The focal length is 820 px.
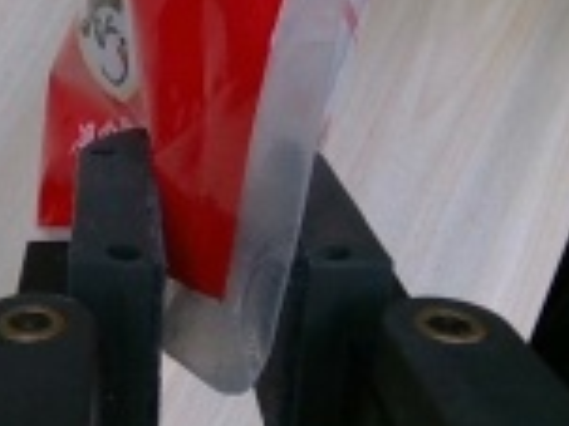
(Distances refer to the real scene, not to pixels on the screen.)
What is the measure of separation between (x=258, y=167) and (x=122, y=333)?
2.3 cm

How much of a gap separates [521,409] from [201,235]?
0.133 ft

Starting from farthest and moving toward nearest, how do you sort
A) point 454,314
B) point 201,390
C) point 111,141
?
1. point 201,390
2. point 111,141
3. point 454,314

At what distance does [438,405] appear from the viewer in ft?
0.226

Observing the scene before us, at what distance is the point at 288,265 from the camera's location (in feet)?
0.290

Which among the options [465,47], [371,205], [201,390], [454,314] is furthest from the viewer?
[465,47]

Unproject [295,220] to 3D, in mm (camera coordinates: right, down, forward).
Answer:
(1, 1, 89)

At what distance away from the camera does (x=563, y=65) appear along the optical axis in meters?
0.329

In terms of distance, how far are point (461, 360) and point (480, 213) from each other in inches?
9.20

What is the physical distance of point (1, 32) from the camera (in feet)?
0.893

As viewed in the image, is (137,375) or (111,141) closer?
(137,375)

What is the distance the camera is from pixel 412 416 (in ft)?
0.239

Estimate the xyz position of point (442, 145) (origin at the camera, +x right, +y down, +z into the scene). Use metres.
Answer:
(0.055, -0.024, 0.306)

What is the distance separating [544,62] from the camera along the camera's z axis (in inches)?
12.90

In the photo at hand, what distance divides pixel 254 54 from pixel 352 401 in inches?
1.50

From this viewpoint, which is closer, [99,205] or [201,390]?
[99,205]

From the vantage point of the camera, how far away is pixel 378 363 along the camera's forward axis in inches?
3.17

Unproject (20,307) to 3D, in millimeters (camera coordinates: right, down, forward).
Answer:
(-26, 9, 77)

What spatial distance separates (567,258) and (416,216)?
14.6 cm

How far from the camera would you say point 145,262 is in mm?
84

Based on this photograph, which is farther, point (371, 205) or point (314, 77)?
point (371, 205)

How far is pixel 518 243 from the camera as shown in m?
0.304
